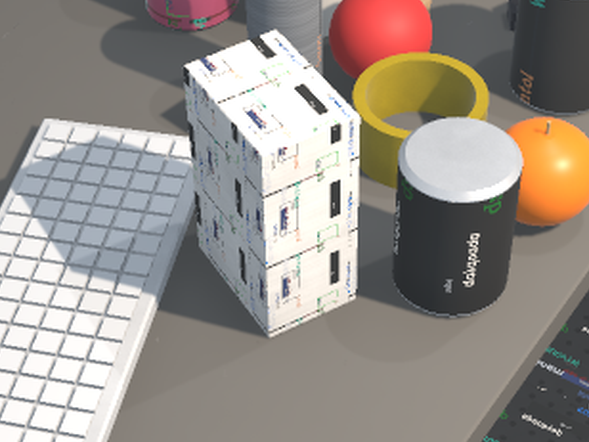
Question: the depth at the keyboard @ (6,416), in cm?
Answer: 87.8 cm

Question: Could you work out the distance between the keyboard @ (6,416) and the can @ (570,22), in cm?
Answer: 46.3 cm

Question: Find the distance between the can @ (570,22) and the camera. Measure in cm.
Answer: 102.3 cm

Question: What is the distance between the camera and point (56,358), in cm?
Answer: 91.3 cm

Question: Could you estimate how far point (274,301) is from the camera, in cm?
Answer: 91.9 cm

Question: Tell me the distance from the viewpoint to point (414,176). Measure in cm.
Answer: 88.6 cm

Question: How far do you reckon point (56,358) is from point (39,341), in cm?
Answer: 1.7 cm

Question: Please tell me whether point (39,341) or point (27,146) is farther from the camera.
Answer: Point (27,146)

